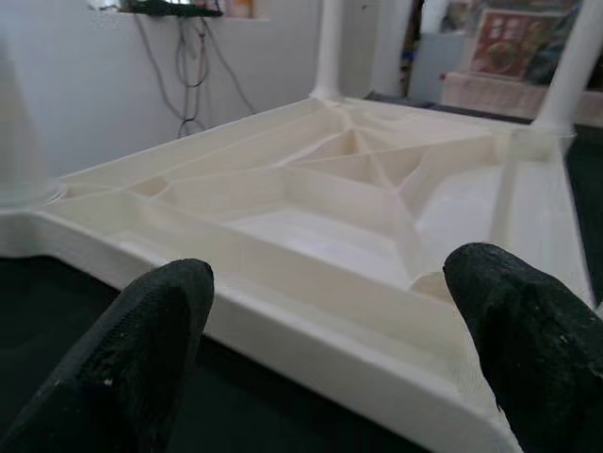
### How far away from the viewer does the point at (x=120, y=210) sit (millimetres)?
226 mm.

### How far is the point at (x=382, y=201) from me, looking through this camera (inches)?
9.9 in.

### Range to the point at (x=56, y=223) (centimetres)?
20.1 cm.

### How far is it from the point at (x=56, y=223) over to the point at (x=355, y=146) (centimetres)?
27.4 cm.

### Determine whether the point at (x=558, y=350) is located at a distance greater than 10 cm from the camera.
No.

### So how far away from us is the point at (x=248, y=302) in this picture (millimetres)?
152 mm.

